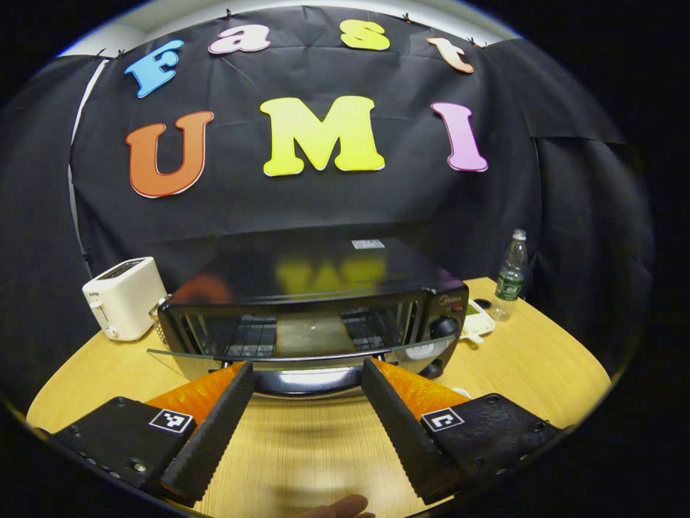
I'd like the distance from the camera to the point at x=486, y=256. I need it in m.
0.730 meters
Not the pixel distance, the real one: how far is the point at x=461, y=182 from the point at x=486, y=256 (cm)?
30.3 centimeters
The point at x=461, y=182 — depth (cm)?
62.5 centimeters
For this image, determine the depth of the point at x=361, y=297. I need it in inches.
8.1 inches
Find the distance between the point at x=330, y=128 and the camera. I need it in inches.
21.4 inches
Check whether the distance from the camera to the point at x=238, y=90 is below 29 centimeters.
no
